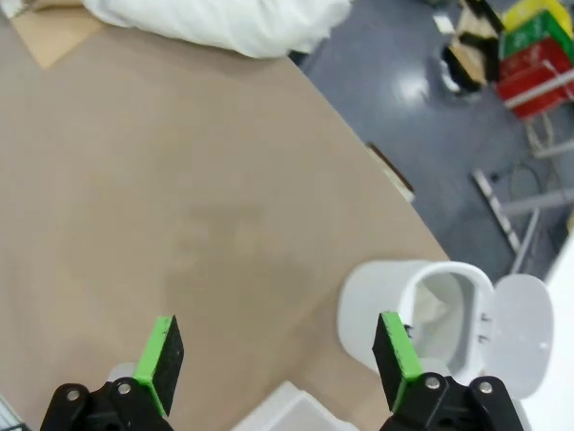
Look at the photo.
Query: In this picture, how far from the camera is the point at [519, 9]? [metres]
Result: Approximately 1.66 meters
Query: In this picture, how far from the camera is the point at [29, 48]? [metres]
Result: Approximately 0.34 meters
Query: In this picture, how far from the camera is the point at [209, 12]? [metres]
Result: Approximately 0.35 meters
Query: In this picture, how far from the camera is the point at [275, 13]? [metres]
Result: Approximately 0.35 meters
Query: In this picture, how far from the camera is the white bin at [428, 303]? [metres]
Result: Approximately 0.38 meters
Query: In this picture, how far from the camera is the point at [186, 55]? [metres]
Result: Approximately 0.40 meters
